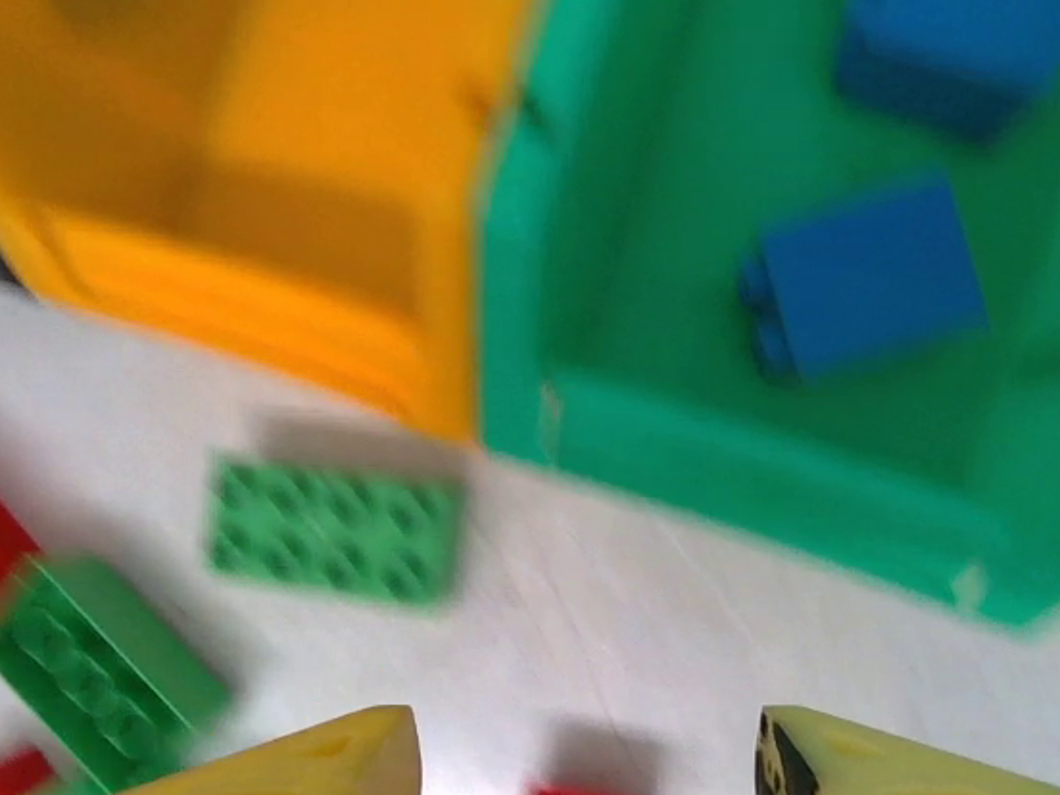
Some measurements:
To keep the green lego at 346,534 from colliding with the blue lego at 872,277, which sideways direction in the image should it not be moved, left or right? right
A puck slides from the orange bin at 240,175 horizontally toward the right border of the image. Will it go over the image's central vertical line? yes
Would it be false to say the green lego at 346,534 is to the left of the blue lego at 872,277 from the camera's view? no
